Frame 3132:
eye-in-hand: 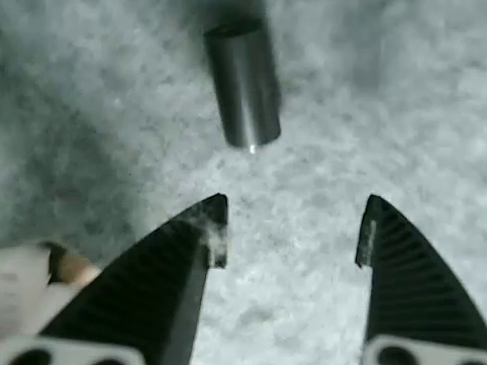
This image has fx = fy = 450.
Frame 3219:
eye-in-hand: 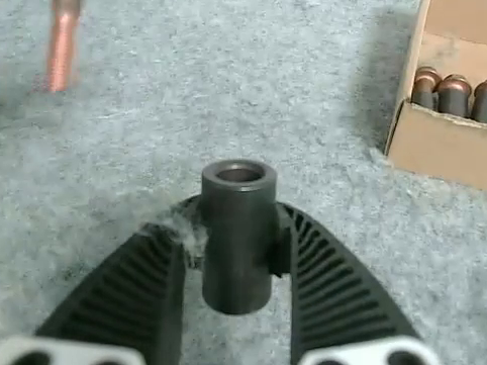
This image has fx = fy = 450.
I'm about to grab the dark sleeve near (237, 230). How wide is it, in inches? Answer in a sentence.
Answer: To grasp the dark sleeve near (237, 230), the gripper must open about 0.7 in.
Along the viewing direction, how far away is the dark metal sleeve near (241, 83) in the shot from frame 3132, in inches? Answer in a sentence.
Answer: Looking through the camera, the dark metal sleeve near (241, 83) in the shot from frame 3132 is about 5.3 in away.
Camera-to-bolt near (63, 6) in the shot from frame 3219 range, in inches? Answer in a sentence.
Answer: The range from the camera to the bolt near (63, 6) in the shot from frame 3219 is 6.2 in.
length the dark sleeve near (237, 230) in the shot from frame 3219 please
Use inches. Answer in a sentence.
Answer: The longest measurement of the dark sleeve near (237, 230) in the shot from frame 3219 is around 1.6 in.
